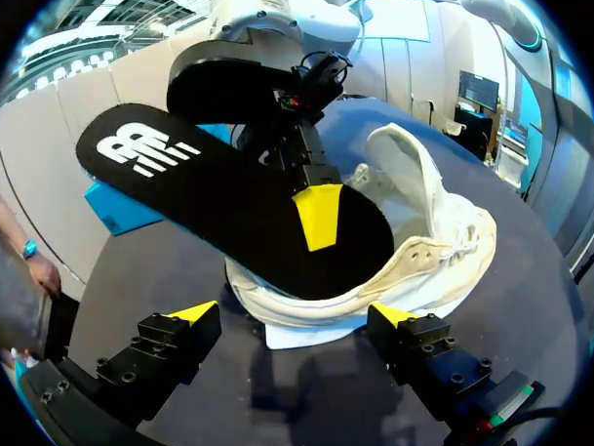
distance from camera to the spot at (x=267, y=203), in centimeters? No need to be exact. about 12 cm
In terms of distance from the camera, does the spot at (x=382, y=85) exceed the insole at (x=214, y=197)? yes
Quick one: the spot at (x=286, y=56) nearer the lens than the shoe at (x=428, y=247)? no
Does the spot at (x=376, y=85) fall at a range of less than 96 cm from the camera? no
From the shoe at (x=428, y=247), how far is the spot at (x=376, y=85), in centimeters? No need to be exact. about 225 cm
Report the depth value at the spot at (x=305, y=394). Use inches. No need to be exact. about 5 in
